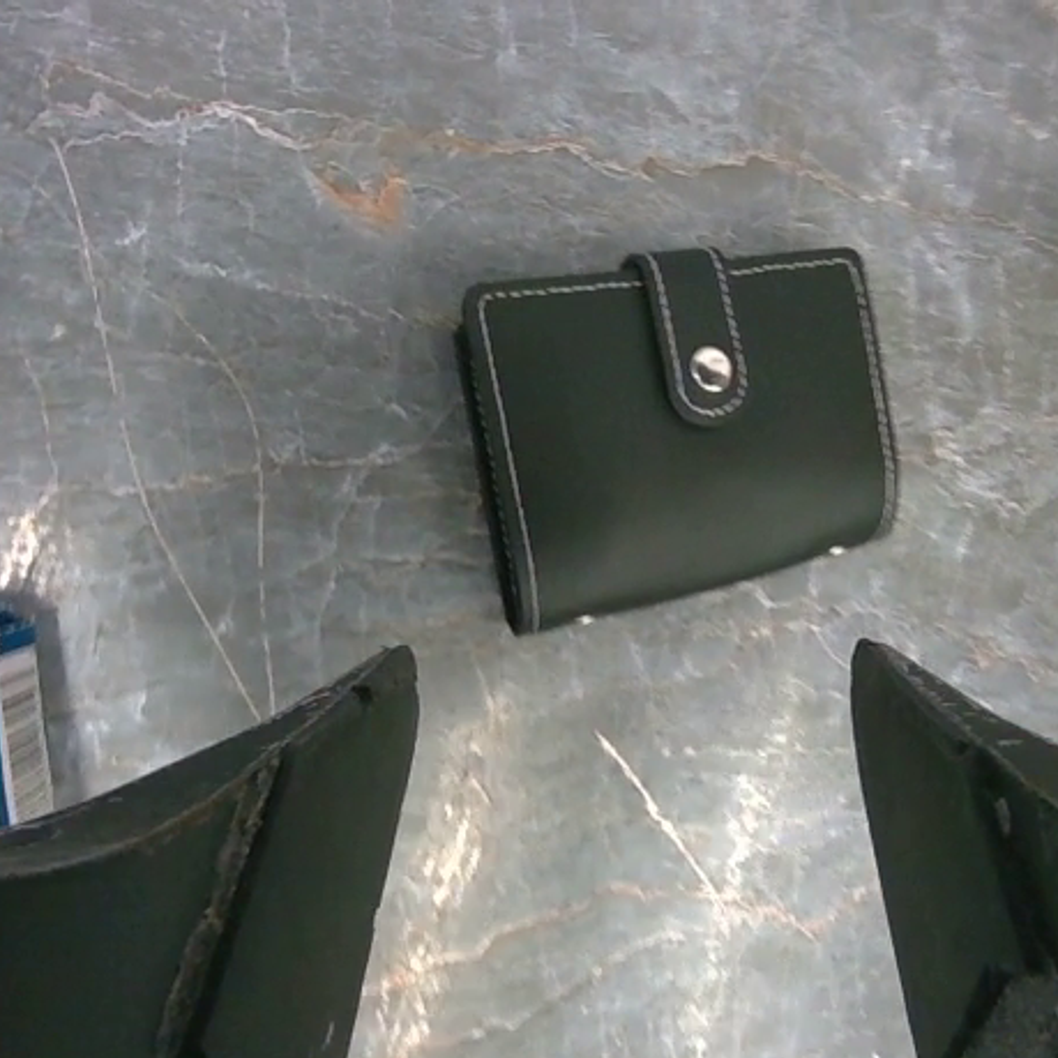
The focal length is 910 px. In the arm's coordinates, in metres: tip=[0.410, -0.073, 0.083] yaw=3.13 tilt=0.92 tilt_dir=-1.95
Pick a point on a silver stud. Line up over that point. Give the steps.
Silver stud: at (708, 363)
Where the gripper would land: (512, 635)
Offset right in the picture: about 0.040 m
Offset up in the picture: about 0.062 m
Picture right, in the arm's axes = (cos(yaw), sin(yaw)) = (cos(3.13), sin(3.13)) = (-1.000, 0.012)
Picture up, in the arm's axes = (-sin(yaw), cos(yaw)) = (-0.012, -1.000)
Move = offset right * picture right + offset up * picture up = 0.040 * (-1.000, 0.012) + 0.062 * (-0.012, -1.000) = (-0.041, -0.062) m
Goal = tip + move = (0.410, -0.073) + (-0.041, -0.062) = (0.369, -0.135) m
Length of the move = sqrt((-0.041)^2 + (-0.062)^2) = 0.074 m
Lined up before the move (within 0.02 m)? 0.074 >= 0.02, so no
